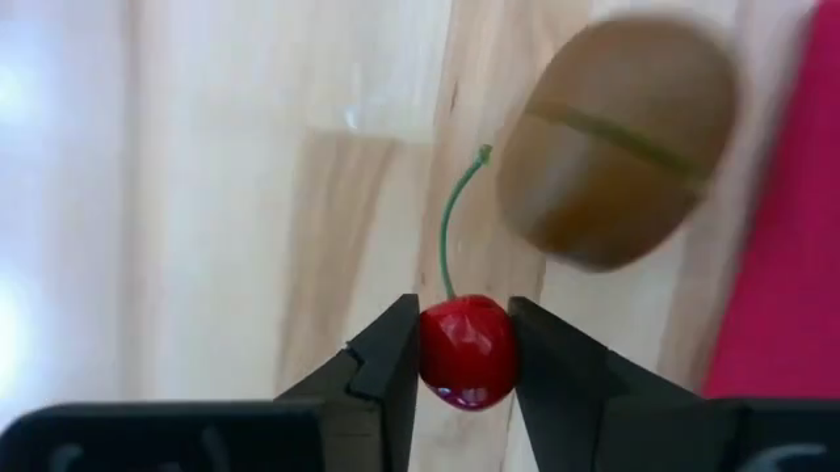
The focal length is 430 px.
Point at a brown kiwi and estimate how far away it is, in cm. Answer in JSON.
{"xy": [610, 150], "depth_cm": 9.7}
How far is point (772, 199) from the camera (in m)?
0.129
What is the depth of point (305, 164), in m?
0.140
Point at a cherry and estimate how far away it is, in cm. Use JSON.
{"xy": [467, 340], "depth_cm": 9.2}
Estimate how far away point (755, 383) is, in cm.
13.3
